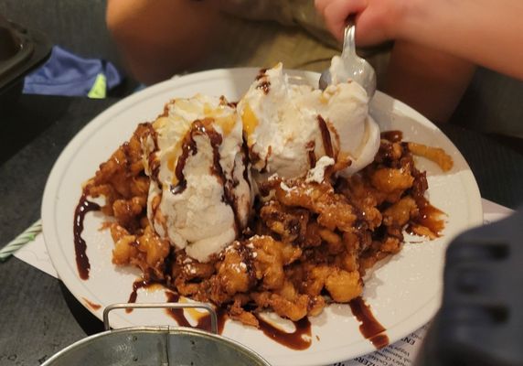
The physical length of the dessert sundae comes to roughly 0.218 m.
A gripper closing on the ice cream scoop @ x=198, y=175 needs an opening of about 0.057 m.
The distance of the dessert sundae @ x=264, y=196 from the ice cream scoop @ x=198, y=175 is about 0.050 m.
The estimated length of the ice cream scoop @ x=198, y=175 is 0.097 m.
